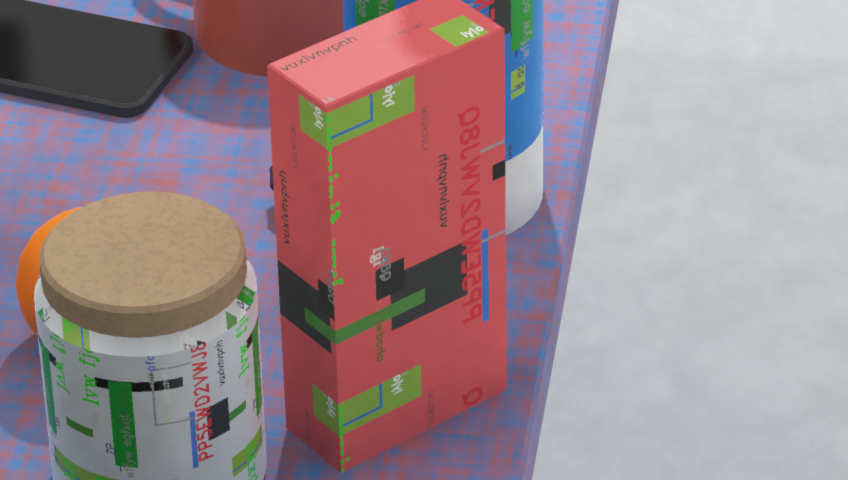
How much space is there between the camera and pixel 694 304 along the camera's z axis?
9.576ft

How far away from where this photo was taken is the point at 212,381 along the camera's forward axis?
1.357m

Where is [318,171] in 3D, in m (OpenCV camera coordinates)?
(-0.041, -0.026, 1.348)

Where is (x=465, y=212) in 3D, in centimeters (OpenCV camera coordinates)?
(1.7, -1.1, 140.3)

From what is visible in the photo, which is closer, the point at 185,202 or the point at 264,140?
the point at 185,202

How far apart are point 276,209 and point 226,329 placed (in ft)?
0.202

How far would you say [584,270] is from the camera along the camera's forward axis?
296.1 cm

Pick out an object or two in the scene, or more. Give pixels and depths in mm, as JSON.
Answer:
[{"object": "box", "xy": [390, 227], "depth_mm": 1378}]

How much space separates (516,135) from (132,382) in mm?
265

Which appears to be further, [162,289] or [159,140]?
[159,140]

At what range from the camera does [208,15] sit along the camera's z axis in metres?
1.673

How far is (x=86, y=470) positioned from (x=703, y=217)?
1.685 m

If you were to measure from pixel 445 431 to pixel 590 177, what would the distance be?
1634 millimetres

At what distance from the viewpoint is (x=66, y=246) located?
4.475ft

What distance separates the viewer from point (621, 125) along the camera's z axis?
3139 mm

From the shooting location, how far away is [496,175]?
1404 mm

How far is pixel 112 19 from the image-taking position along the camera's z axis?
5.585 ft

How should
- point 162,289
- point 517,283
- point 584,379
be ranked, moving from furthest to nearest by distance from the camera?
1. point 584,379
2. point 517,283
3. point 162,289
